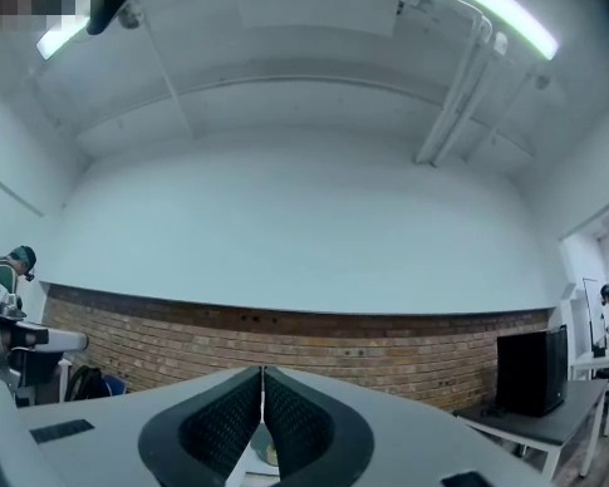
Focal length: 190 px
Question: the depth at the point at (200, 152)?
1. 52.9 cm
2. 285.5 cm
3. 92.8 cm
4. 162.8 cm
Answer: 4. 162.8 cm

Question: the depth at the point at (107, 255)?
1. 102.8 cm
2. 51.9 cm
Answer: 1. 102.8 cm

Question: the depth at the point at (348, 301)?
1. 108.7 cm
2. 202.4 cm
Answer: 1. 108.7 cm

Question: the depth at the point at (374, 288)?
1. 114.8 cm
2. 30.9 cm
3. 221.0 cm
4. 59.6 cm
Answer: 1. 114.8 cm

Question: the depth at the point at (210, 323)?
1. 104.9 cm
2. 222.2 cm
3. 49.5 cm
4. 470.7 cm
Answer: 1. 104.9 cm

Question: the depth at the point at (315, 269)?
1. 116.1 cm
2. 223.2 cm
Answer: 1. 116.1 cm

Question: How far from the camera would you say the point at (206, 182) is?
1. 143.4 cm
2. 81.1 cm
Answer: 1. 143.4 cm

